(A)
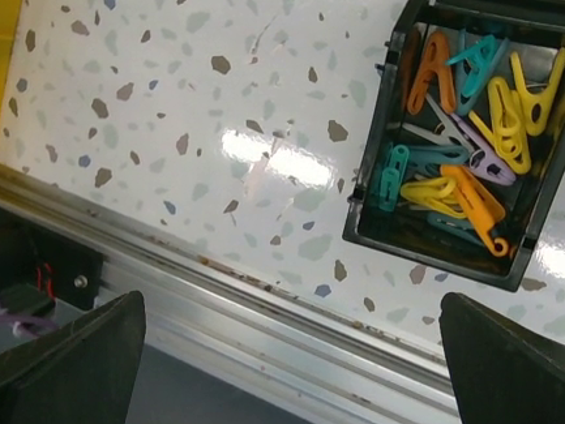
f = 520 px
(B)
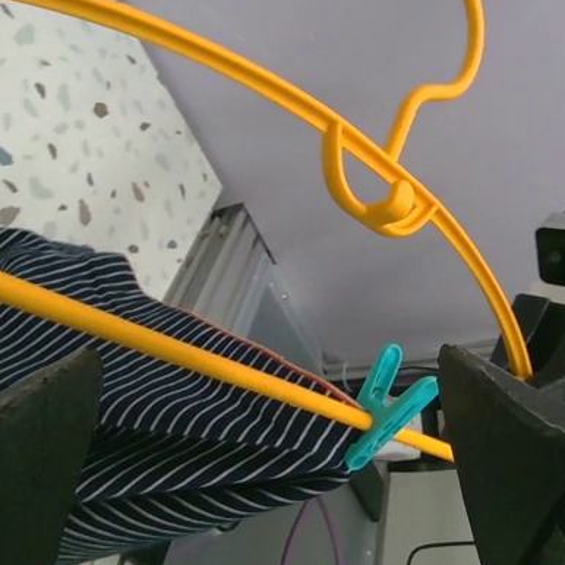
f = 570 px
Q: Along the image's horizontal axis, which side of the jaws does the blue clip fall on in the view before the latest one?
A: right
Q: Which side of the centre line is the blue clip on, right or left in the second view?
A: right
